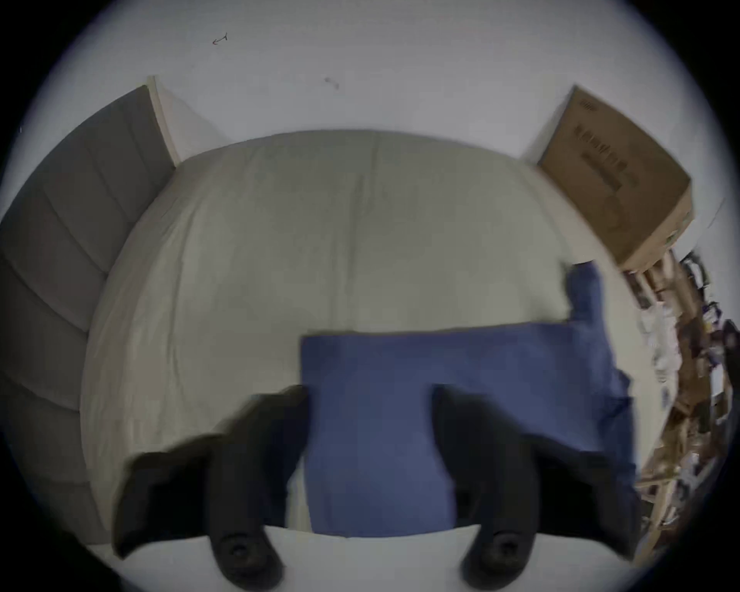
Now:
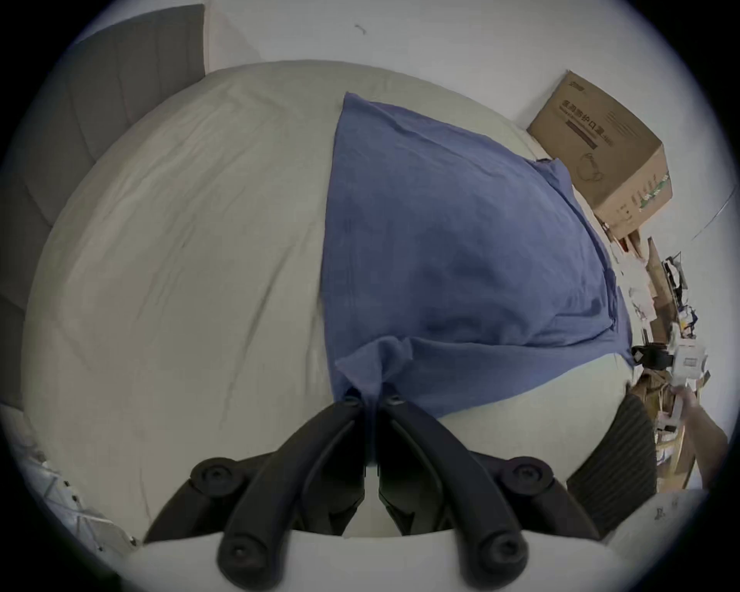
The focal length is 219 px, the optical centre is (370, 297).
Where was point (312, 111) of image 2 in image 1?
[287, 342]
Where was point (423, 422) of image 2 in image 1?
on the gripper
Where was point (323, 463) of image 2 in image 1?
on the gripper
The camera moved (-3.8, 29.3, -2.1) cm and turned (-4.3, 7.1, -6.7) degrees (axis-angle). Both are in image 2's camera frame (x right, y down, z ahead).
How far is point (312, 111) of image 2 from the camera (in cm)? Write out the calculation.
Same point in image 1: (287, 342)
Lens distortion: too large to triangulate
Depth by eye ~ 23.7 cm
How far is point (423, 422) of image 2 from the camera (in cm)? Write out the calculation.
Same point in image 1: it moves with the camera, so can't triangulate
Depth by eye ~ 7.3 cm
